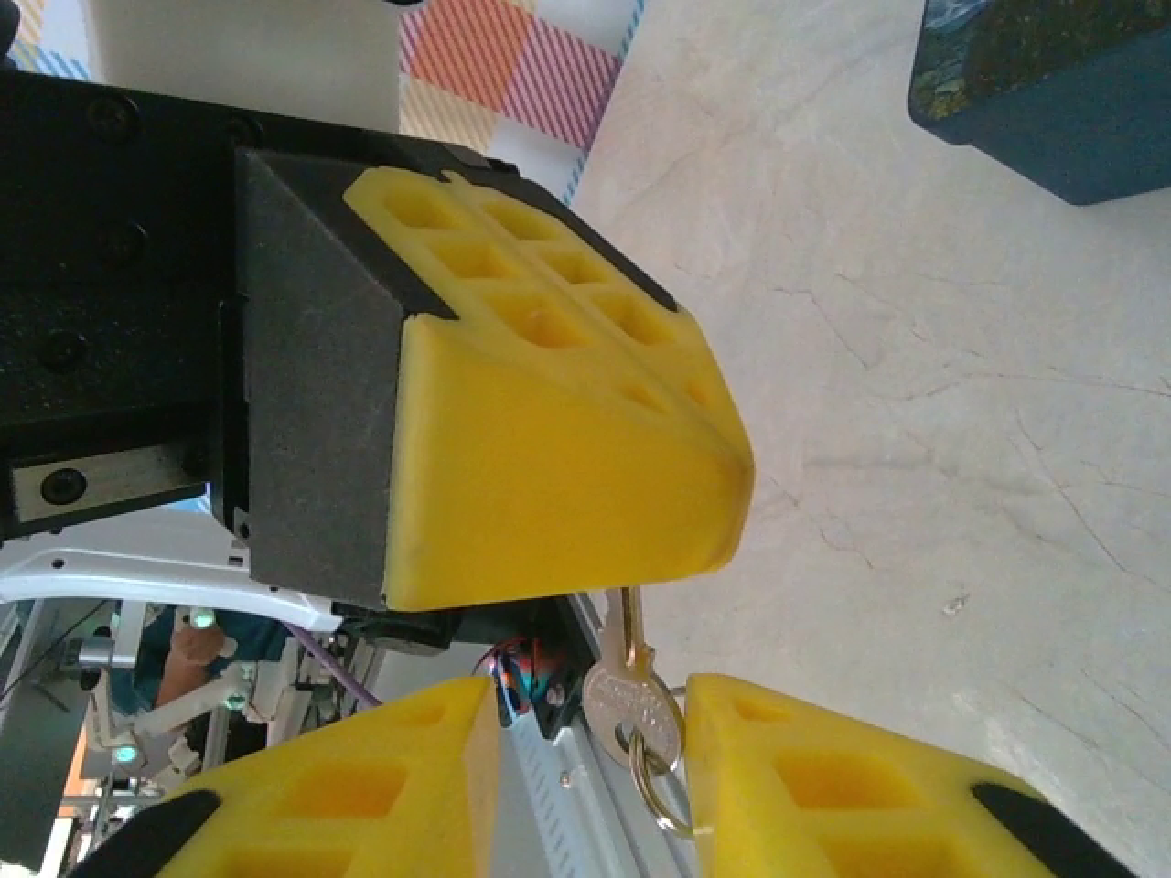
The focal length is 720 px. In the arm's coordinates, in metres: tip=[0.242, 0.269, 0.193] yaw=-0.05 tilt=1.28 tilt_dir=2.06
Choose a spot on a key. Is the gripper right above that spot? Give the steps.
Key: pixel (632, 705)
Where the gripper would land: (630, 715)
Error right in the image ≈ 0.001 m
Error up in the image ≈ 0.001 m
Image right, in the arm's axes = (cos(yaw), sin(yaw)) = (cos(-0.05), sin(-0.05)) = (0.999, -0.050)
Image up, in the arm's axes = (-sin(yaw), cos(yaw)) = (0.050, 0.999)
Move = error right × image right + error up × image up = 0.001 × (0.999, -0.050) + 0.001 × (0.050, 0.999) = (0.001, 0.001) m
New position = tip + move = (0.242, 0.269) + (0.001, 0.001) = (0.243, 0.270) m
Length of the move = √(0.001² + 0.001²) = 0.001 m
Lined up (within 0.02 m)? 0.001 < 0.02, so yes
